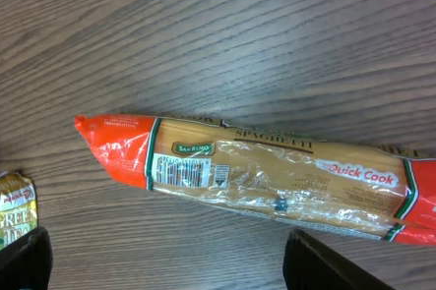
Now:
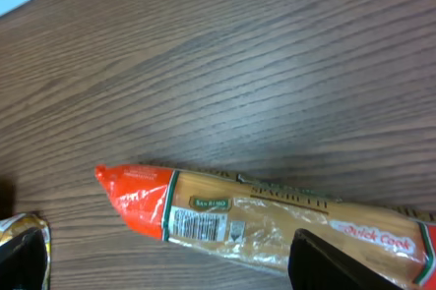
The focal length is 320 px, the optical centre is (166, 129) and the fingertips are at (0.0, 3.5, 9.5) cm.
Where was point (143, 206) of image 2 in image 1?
[125, 155]
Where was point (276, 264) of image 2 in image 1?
[261, 207]
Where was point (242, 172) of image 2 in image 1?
[227, 118]
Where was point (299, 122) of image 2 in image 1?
[285, 65]
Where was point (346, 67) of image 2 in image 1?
[334, 4]
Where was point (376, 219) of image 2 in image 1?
[360, 157]
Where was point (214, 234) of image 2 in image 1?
[198, 179]
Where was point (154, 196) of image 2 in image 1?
[135, 143]
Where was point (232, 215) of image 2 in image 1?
[216, 160]
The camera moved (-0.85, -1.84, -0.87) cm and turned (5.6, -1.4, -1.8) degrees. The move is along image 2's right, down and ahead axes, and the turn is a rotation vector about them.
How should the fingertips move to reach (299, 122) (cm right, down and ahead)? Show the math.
Match in image 1: (285, 65)
Lens distortion: small
Corrected for the turn = (285, 65) rotated by (-5.6, 1.4, 1.8) degrees = (294, 100)
Parallax in y = 100 − 122 = -22 px
Pixels from centre = 100 − 129 = -29 px
Depth = (focal length × move down − pixels from centre × move ahead) / parallax = (320 × (-1.84) − (-29) × (-0.87)) / (-22) = (-588.8 − 25.23) / (-22) = -614.03 / (-22) = 27.9 cm
Right of the camera = (x − centre x) × depth / focal length = (299 − 166) × 27.9 / 320 = 11.6 cm
Down from the camera = (y − centre y) × depth / focal length = (122 − 129) × 27.9 / 320 = -0.6 cm
From the fingertips = (right, down, depth) − fingertips = (11.6, -0.6, 27.9) − (0.0, 3.5, 9.5) = (11.6, -4.1, 18.4) cm
Between the fingers? no
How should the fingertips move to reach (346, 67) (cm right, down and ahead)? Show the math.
Match in image 1: (334, 4)
Lens distortion: small
Corrected for the turn = (334, 4) rotated by (-5.6, 1.4, 1.8) degrees = (342, 43)
Parallax in y = 43 − 67 = -24 px
Pixels from centre = 43 − 129 = -86 px
Depth = (focal length × move down − pixels from centre × move ahead) / parallax = (320 × (-1.84) − (-86) × (-0.87)) / (-24) = (-588.8 − 74.82) / (-24) = -663.62 / (-24) = 27.7 cm
Right of the camera ≈ 15.8 cm
Down from the camera ≈ -5.4 cm
From the fingertips = (right, down, depth) − fingertips = (15.8, -5.4, 27.7) − (0.0, 3.5, 9.5) = (15.8, -8.9, 18.2) cm
Between the fingers? no
